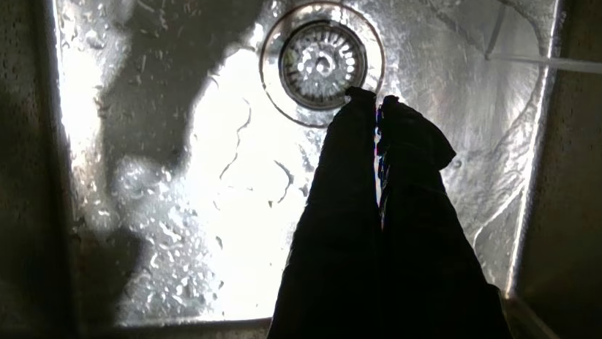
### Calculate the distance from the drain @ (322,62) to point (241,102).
8.2 centimetres

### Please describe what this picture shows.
The picture shows a wet metal sink with a round drain, viewed from above, with the dark fingers of a gripper extending into the view and bright light reflecting off the sink's surface.

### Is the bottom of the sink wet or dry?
It is wet.

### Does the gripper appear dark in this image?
Yes, it appears dark.

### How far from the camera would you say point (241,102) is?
43.1 centimetres

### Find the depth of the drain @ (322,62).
43.1 centimetres

